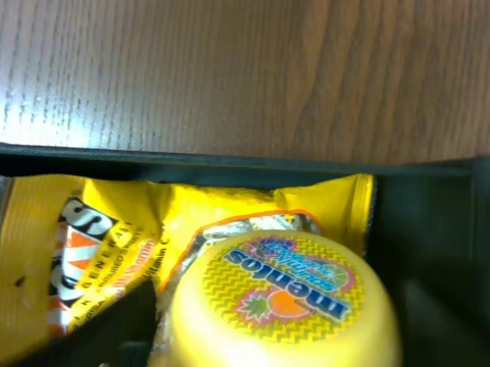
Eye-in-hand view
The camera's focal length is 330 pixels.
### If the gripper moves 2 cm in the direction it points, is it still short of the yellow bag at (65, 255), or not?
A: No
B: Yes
B

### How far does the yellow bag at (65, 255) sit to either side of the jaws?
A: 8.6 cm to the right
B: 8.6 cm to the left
B

